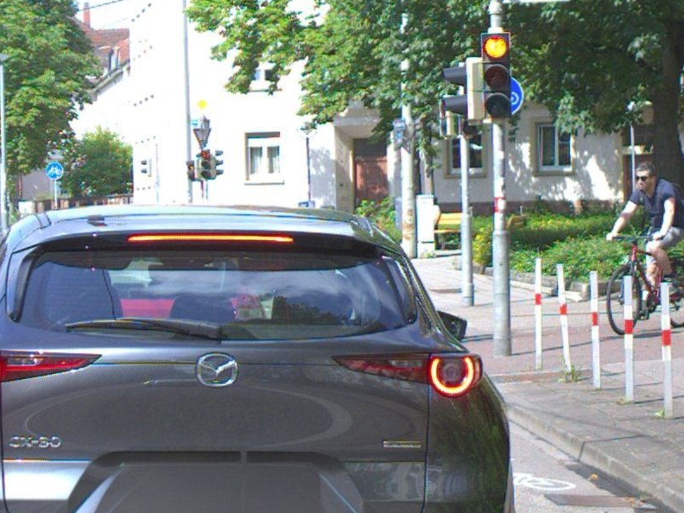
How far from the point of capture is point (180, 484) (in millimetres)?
8188

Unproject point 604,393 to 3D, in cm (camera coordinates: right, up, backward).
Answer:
(197, -102, -2252)

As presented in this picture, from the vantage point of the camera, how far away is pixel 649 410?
20622 mm

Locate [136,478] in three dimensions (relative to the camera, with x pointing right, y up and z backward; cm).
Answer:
(-56, -61, -812)

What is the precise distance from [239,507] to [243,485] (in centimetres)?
6

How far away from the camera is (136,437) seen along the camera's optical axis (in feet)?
26.6

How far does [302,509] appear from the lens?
820 centimetres

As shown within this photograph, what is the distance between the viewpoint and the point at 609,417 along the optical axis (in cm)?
2018

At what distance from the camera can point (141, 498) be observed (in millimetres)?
7871

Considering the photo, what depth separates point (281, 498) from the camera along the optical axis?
8.20 m

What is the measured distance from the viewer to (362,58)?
76383mm

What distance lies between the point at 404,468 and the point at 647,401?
13.0m

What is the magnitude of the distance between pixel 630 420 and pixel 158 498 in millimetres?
12101

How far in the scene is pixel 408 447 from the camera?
27.2ft

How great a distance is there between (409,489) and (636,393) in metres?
14.0

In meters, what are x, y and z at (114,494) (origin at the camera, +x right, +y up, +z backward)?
(-0.63, -0.66, -8.18)
